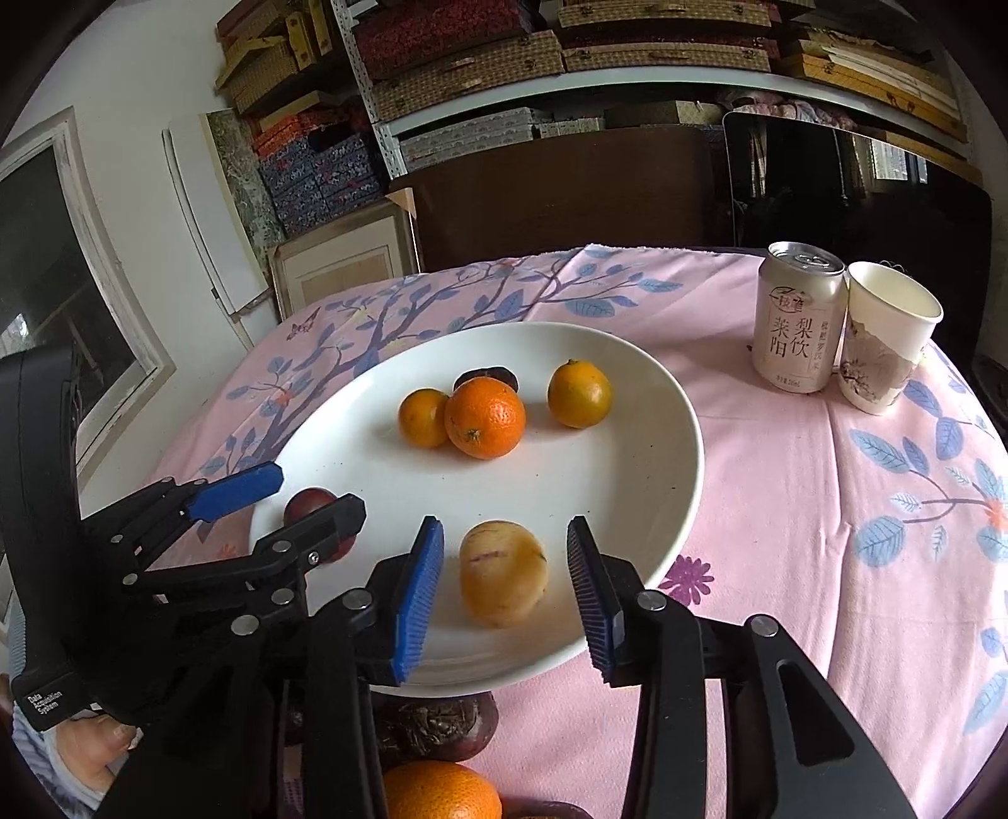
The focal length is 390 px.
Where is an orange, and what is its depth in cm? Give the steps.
Pixel: (484, 413)
Edge pixels: (448, 399), (520, 436)
Span in pixels = sqrt((520 - 448)^2 + (436 - 399)^2) = 81 px
True span ≈ 4.4 cm
Distance = focal length * true span / span in pixels = 390 * 4.4 / 81 = 21.2 cm
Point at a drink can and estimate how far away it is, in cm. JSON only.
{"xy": [803, 288], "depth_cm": 16.4}
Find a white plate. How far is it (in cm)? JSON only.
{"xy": [631, 473], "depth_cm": 18.9}
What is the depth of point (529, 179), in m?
0.86
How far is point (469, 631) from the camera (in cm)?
14.7
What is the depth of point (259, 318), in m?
1.23
